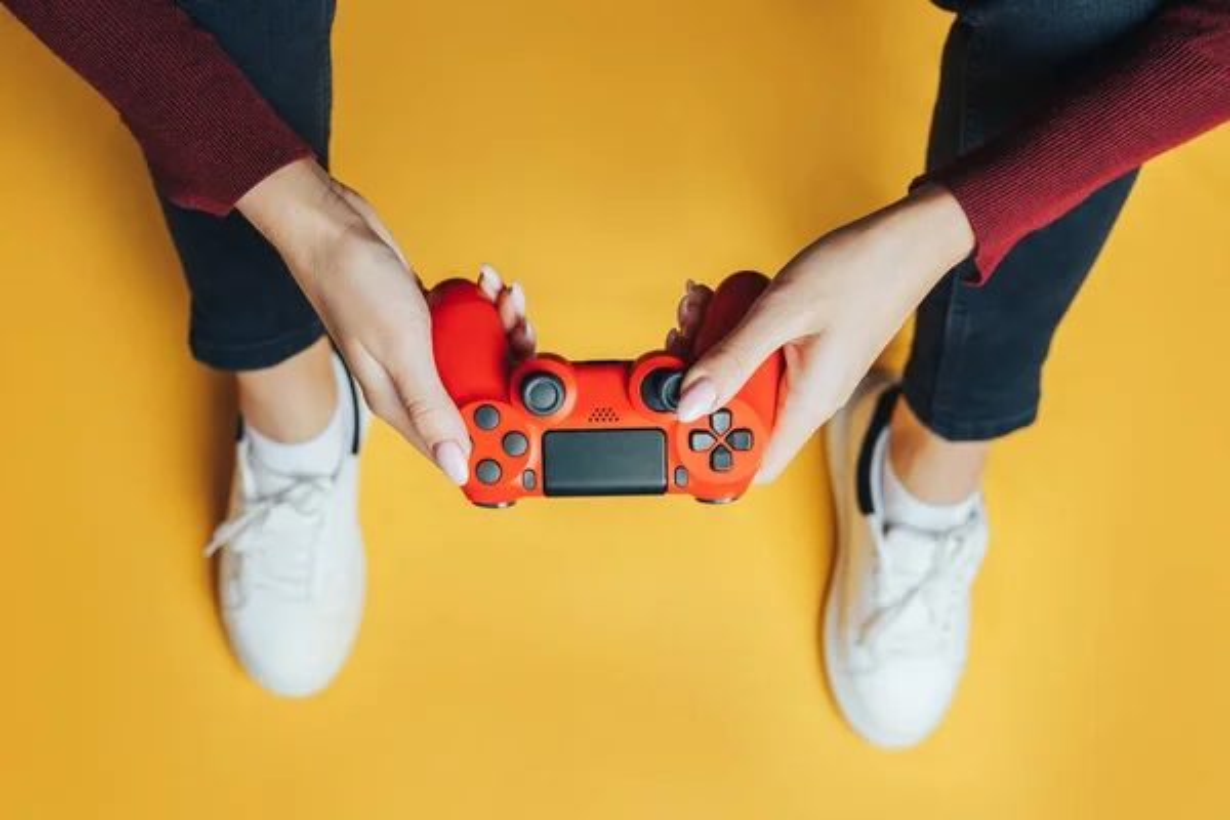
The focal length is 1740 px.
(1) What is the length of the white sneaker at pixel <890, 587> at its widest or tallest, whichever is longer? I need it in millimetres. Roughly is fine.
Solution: 230 mm.
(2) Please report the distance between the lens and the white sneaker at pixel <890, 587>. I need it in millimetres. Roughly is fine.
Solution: 1086 mm.
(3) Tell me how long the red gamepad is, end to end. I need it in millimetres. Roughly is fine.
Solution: 154 mm.
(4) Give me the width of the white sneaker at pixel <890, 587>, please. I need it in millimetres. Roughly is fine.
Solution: 90 mm.
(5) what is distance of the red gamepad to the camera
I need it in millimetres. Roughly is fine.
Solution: 825 mm.
